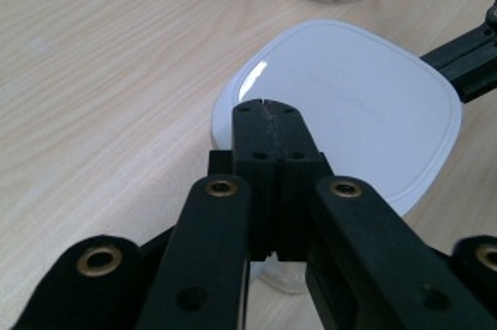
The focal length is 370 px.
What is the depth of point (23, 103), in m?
0.256
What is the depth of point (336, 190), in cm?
7.5
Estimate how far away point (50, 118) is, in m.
0.251
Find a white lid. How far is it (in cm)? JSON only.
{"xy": [377, 103], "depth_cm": 11.9}
